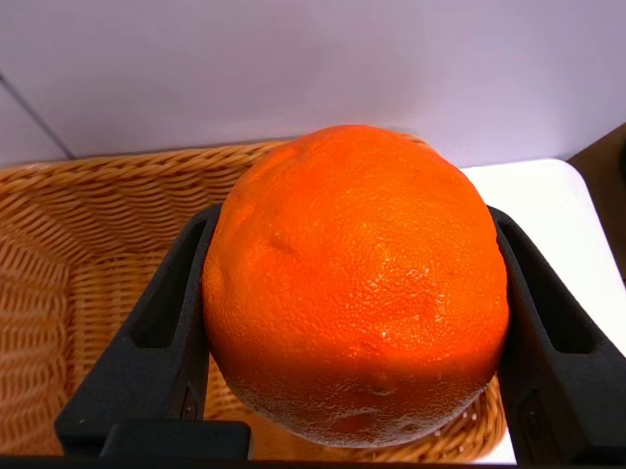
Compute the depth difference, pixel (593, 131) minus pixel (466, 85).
10 cm
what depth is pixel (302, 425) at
9 cm
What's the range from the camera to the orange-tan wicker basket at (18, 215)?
25 cm
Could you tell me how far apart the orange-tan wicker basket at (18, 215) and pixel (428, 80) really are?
25 cm
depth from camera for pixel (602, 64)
26 cm
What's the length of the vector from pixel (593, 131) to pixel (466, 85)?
18 cm
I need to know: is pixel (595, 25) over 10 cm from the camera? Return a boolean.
true
